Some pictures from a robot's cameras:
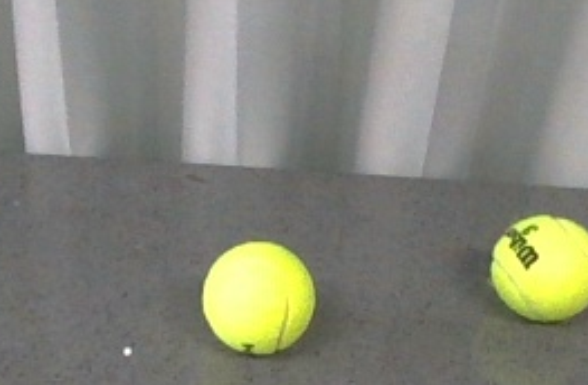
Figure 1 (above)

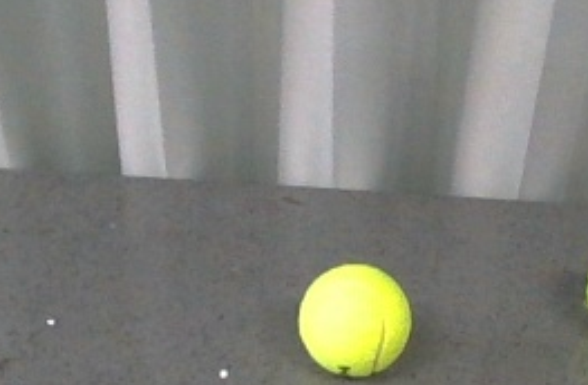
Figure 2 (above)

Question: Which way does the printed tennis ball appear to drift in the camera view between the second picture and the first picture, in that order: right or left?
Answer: Left

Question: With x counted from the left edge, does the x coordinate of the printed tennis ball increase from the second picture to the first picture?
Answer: No

